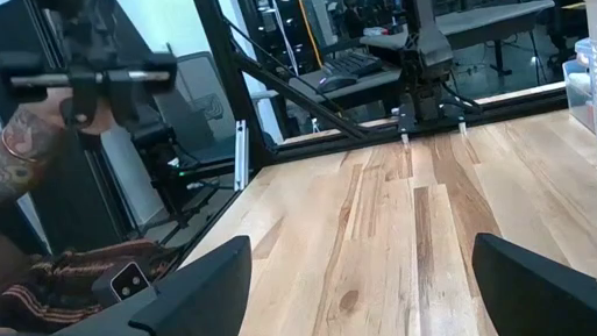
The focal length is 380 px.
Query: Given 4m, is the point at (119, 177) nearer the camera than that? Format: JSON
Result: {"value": true}
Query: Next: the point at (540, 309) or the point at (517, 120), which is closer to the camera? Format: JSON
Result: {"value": "point at (540, 309)"}
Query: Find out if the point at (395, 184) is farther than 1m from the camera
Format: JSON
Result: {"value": false}
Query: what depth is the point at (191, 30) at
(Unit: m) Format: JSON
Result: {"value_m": 2.839}
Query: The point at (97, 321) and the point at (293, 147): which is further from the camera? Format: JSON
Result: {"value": "point at (293, 147)"}
